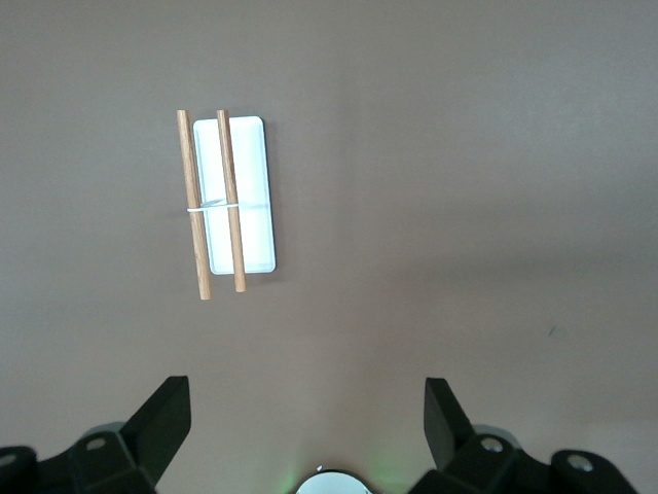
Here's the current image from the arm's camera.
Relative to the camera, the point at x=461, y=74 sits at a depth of 58cm.
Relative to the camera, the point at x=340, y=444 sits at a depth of 71cm.
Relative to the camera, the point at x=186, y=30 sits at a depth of 58cm.
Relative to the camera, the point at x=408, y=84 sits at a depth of 58cm.
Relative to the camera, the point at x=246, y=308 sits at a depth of 66cm.
